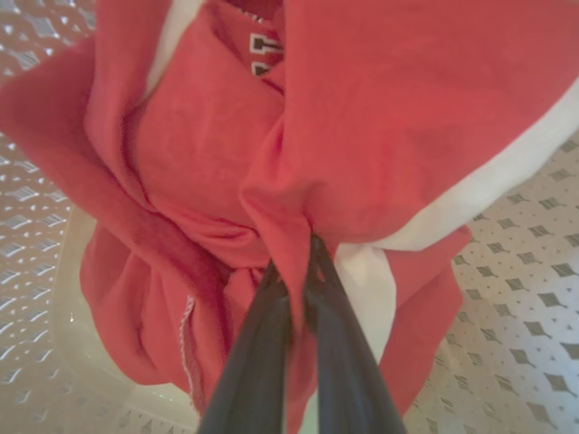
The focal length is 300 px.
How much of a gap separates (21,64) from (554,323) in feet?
0.67

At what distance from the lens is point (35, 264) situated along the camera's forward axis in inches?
5.48

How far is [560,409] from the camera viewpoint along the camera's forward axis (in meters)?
0.09

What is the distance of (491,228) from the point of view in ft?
0.44

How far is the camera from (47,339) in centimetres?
15.8

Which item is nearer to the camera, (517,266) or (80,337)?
(517,266)

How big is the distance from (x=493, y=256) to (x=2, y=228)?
0.680ft

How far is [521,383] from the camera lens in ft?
0.34

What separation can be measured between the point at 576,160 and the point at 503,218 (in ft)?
0.12

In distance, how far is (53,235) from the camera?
0.467ft

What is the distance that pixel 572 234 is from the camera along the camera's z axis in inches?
3.93

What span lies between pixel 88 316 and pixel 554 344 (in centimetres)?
21.2

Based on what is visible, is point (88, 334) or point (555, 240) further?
point (88, 334)

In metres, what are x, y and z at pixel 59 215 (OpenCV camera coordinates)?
(-0.106, -0.001, 0.141)

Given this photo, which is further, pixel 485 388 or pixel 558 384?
pixel 485 388

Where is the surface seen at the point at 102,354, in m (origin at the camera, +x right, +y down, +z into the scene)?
(-0.104, 0.077, 0.171)

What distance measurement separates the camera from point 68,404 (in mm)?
161

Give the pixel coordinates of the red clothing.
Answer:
(359,144)
